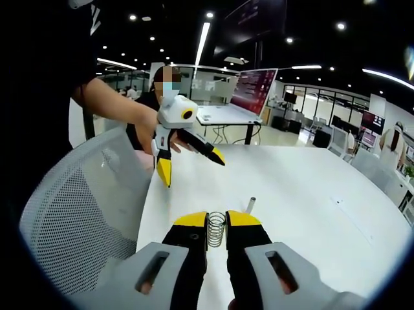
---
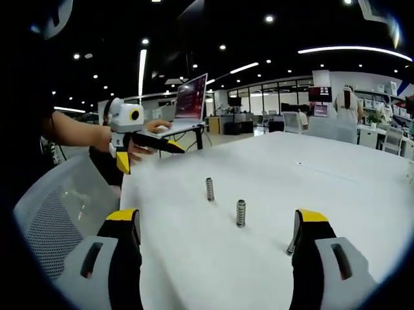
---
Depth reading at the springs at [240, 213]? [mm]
around 220mm

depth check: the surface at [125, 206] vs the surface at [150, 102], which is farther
the surface at [150, 102]

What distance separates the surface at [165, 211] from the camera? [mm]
around 281mm

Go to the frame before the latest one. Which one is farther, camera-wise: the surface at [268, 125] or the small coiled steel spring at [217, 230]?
the surface at [268, 125]

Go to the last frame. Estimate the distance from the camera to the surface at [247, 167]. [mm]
around 489mm

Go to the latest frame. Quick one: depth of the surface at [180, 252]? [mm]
around 174mm

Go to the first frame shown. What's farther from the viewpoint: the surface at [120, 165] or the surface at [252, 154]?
the surface at [252, 154]

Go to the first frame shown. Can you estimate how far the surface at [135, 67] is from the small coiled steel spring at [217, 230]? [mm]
around 6474mm

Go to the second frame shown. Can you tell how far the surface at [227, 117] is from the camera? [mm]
around 5268mm

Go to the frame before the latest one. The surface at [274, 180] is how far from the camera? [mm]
around 427mm

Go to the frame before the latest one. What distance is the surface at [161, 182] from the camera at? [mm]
around 359mm

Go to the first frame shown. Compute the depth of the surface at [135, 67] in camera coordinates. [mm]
around 4313mm

